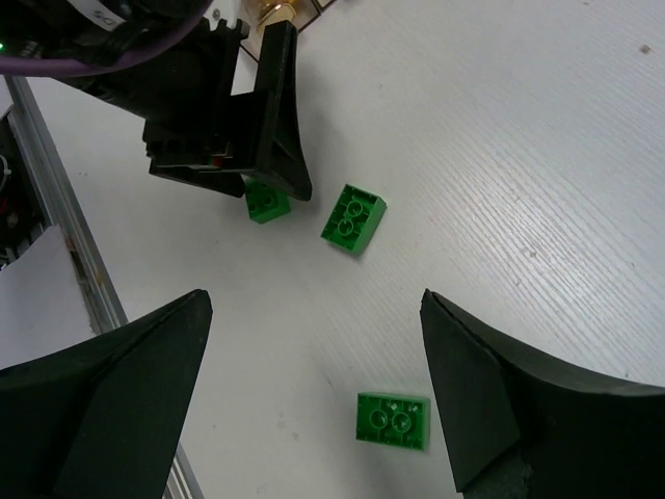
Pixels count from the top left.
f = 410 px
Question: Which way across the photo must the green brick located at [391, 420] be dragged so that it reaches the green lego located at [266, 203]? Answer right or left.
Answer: Left.

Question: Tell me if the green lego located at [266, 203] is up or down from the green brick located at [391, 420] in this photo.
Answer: Up.

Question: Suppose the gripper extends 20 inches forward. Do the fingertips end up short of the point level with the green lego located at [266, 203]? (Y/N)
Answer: N.

